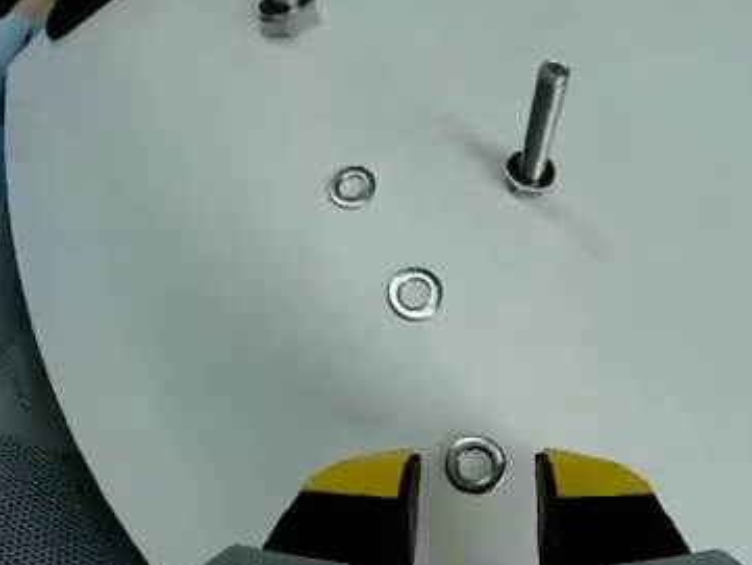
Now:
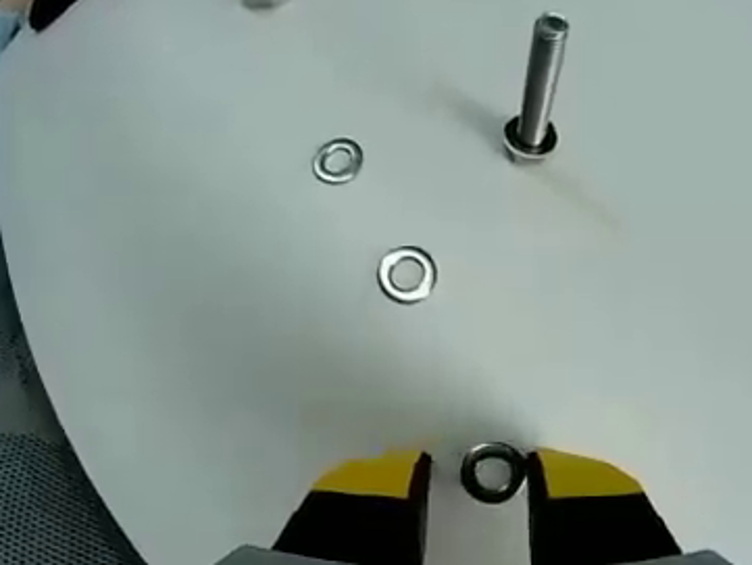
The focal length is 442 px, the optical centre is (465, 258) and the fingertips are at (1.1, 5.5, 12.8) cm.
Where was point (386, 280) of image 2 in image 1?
[395, 299]
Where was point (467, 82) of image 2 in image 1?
[473, 118]
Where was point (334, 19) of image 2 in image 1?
[349, 53]
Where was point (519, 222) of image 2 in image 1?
[519, 248]
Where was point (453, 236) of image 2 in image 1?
[458, 259]
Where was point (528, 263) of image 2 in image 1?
[526, 287]
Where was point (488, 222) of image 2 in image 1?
[491, 248]
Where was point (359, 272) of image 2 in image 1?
[369, 290]
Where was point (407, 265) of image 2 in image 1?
[414, 286]
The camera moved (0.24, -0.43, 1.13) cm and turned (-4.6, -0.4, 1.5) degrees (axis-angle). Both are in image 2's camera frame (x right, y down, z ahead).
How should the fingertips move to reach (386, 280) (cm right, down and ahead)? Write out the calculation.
In image 1: (395, 299)
Lens distortion: small
Corrected for the turn = (395, 299) rotated by (4.6, 0.4, -1.5) degrees = (399, 265)
Shift in y = 265 - 280 = -15 px
Pixels from centre = 265 - 258 = 7 px
Depth = (focal length * move down - pixels from centre * move ahead) / shift = (442 * (-0.43) - 7 * 1.13) / (-15) = (-190.06 - 7.91) / (-15) = -197.97 / (-15) = 13.2 cm
Right of the camera = (x - centre x) * depth / focal length = (386 - 465) * 13.2 / 442 = -2.4 cm
Down from the camera = (y - centre y) * depth / focal length = (280 - 258) * 13.2 / 442 = 0.7 cm
Offset = (right, down, depth) - fingertips = (-2.4, 0.7, 13.2) - (1.1, 5.5, 12.8) = (-3.5, -4.8, 0.4) cm
Is that point where the fingertips would close? no
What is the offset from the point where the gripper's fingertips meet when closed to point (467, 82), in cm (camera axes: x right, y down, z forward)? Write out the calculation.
In image 1: (473, 118)
Lens distortion: small
Corrected for the turn = (473, 118) rotated by (4.6, 0.4, -1.5) degrees = (472, 78)
Shift in x = 472 - 467 = 5 px, too small to triangulate
Depth ~ 16.8 cm
Right of the camera ~ 0.1 cm
Down from the camera ~ -7.1 cm
Offset = (right, down, depth) - fingertips = (0.1, -7.1, 16.8) - (1.1, 5.5, 12.8) = (-1.0, -12.6, 4.0) cm
Is that point where the fingertips would close? no
